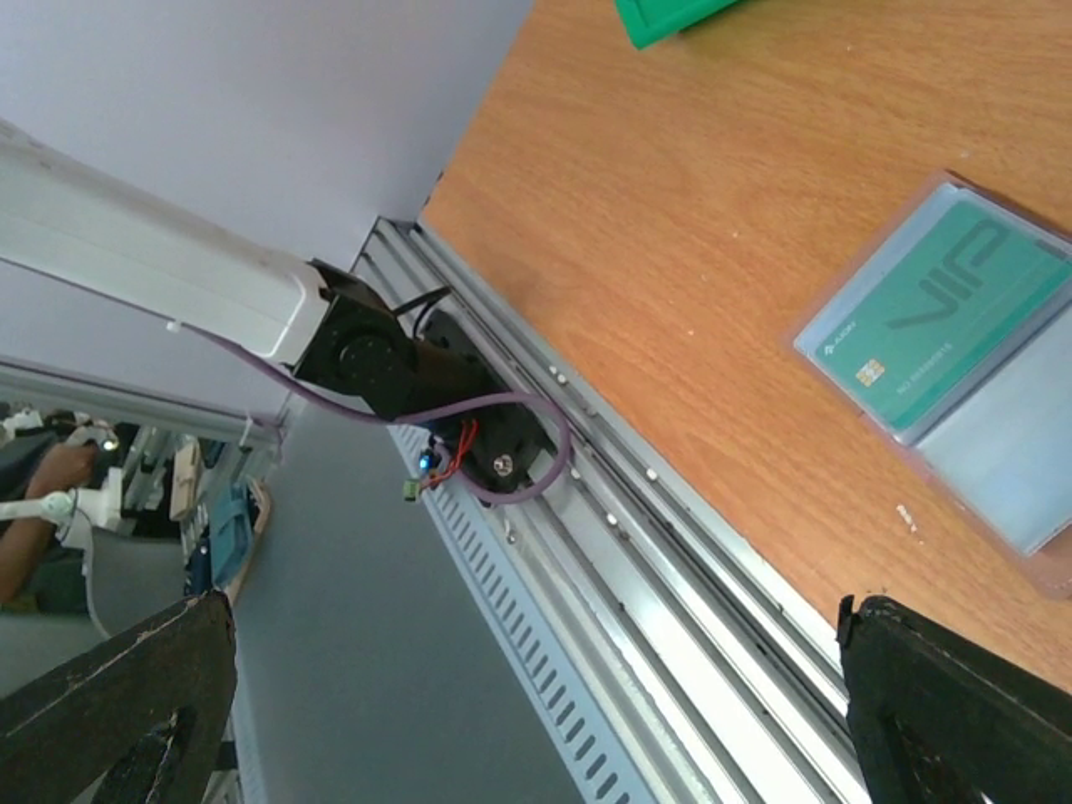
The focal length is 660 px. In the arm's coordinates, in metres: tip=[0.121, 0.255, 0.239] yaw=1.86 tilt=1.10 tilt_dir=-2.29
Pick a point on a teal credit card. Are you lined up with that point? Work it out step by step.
Teal credit card: pixel (968, 277)
Going straight down, the gripper lands at: (986, 659)
Gap right in the image ≈ 0.031 m (measured parallel to the ground, though from here the point appears left of the landing spot)
Gap up in the image ≈ 0.144 m
Image right, in the arm's axes = (cos(yaw), sin(yaw)) = (cos(1.86), sin(1.86)) = (-0.285, 0.958)
Image up, in the arm's axes = (-sin(yaw), cos(yaw)) = (-0.958, -0.285)
Move = gap right × image right + gap up × image up = 0.031 × (-0.285, 0.958) + 0.144 × (-0.958, -0.285) = (-0.147, -0.011) m
Target = tip + move = (0.121, 0.255) + (-0.147, -0.011) = (-0.026, 0.244) m
Distance to move = √((-0.147)² + (-0.011)²) = 0.147 m
Lined up (within 0.02 m)? 0.147 ≥ 0.02, so no
